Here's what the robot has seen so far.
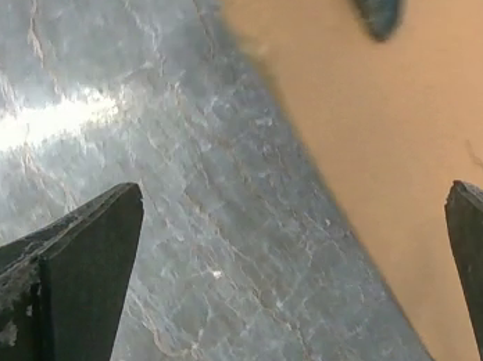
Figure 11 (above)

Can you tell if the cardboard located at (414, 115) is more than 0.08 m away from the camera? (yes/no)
Yes.

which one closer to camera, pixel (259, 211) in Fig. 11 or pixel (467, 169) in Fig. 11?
Pixel (467, 169) in Fig. 11.

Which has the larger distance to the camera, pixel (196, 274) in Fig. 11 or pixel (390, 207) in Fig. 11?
Pixel (196, 274) in Fig. 11.

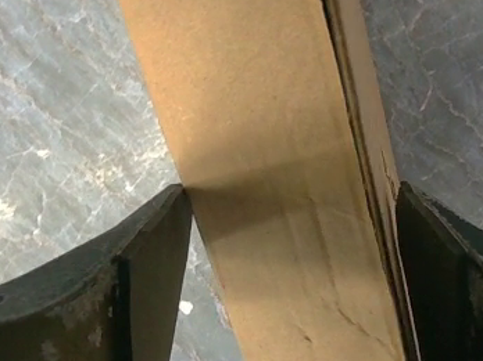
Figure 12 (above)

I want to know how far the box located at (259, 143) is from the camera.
0.129 m.

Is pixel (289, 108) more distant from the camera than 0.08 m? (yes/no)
Yes.

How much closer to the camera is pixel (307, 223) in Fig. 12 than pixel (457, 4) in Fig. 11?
0.072 m.

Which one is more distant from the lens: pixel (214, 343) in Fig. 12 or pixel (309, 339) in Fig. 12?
Pixel (214, 343) in Fig. 12.

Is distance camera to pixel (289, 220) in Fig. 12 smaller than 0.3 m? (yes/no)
Yes.

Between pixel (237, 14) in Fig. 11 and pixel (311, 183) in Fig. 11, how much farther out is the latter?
0.179 m.

